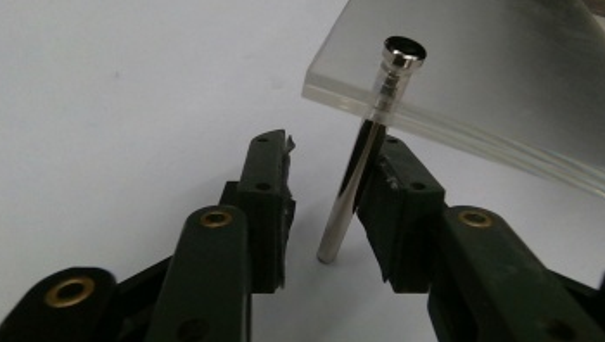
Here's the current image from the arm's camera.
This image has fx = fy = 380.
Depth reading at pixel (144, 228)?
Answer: roughly 4.5 inches
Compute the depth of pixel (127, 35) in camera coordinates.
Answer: roughly 6.4 inches
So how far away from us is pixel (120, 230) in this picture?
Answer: roughly 4.5 inches
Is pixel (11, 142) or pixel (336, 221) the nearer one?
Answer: pixel (336, 221)
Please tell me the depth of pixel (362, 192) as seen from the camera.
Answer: roughly 3.3 inches
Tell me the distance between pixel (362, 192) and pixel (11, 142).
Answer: roughly 4.8 inches
